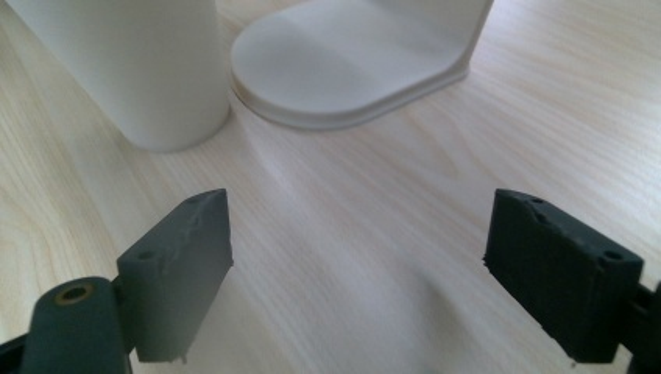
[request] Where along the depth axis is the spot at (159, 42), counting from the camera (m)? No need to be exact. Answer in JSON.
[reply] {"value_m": 0.12}
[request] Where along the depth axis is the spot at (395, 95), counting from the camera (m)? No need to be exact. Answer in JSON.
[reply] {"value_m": 0.17}
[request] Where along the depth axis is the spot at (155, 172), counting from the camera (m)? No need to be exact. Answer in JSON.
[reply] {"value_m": 0.15}
